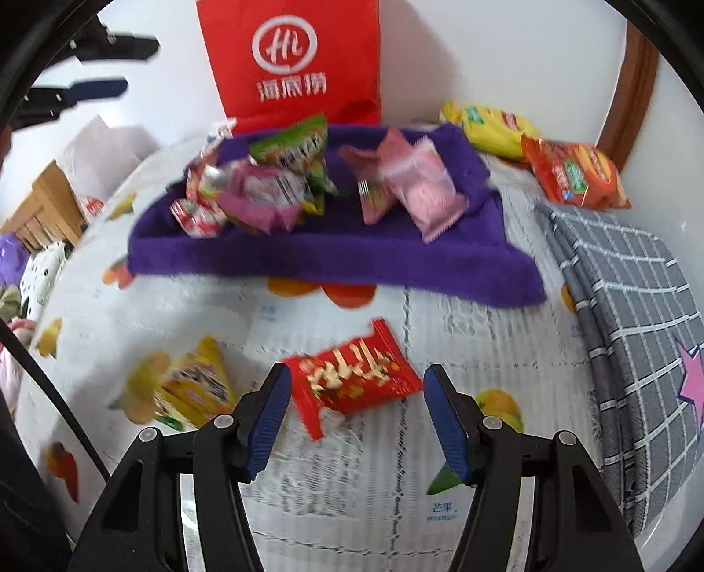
<question>Which is nearest the camera out of the spot at pixel [419, 453] and the spot at pixel [194, 387]?</question>
<answer>the spot at pixel [194, 387]</answer>
<question>Quick one: the spot at pixel [335, 216] or the spot at pixel [430, 506], which is farther out from the camera?</question>
<answer>the spot at pixel [335, 216]</answer>
<question>what depth is the spot at pixel [200, 304] at</question>
<answer>~19.7 centimetres</answer>
<question>What's the distance between the spot at pixel [200, 304] and the spot at pixel [335, 216]?</question>
<answer>~14.0 centimetres</answer>
<question>What's the depth of the spot at pixel [396, 244] in this frame?</question>
<answer>~17.4 centimetres</answer>
<question>If I'm looking through this camera, how far away is the spot at pixel [160, 352]?</question>
<answer>~17.4 centimetres</answer>
